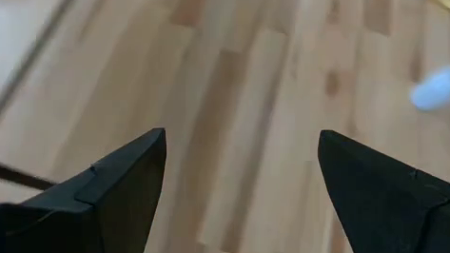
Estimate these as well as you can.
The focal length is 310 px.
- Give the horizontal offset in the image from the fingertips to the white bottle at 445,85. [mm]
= 239 right
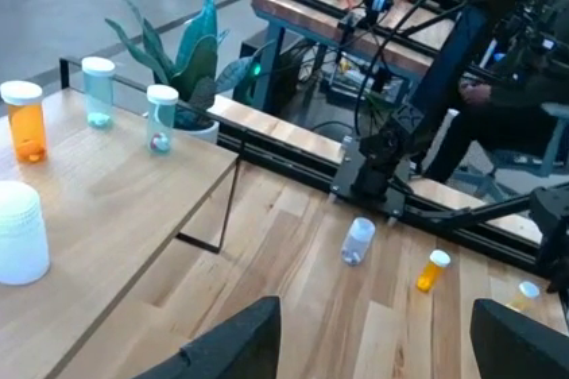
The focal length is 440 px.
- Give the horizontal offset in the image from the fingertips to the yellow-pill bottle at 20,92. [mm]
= 262 left
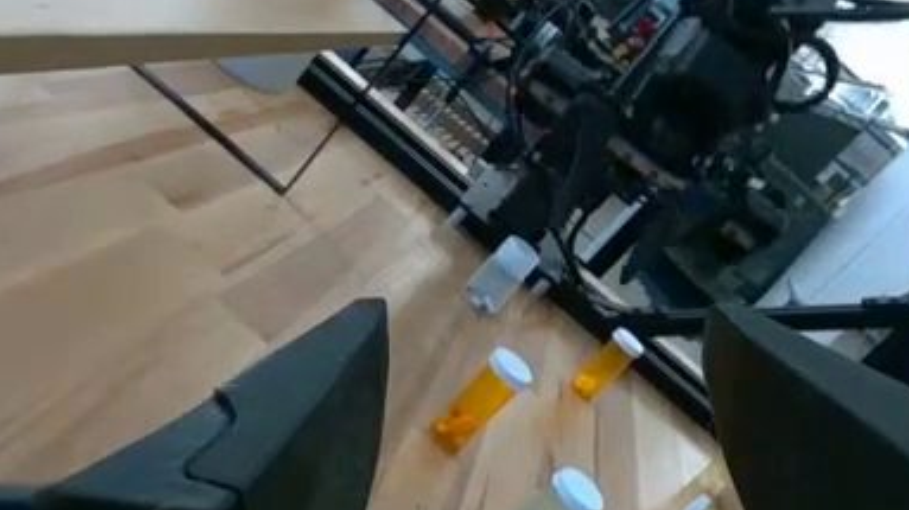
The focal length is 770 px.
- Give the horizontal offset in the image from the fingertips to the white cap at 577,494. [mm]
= 31 right
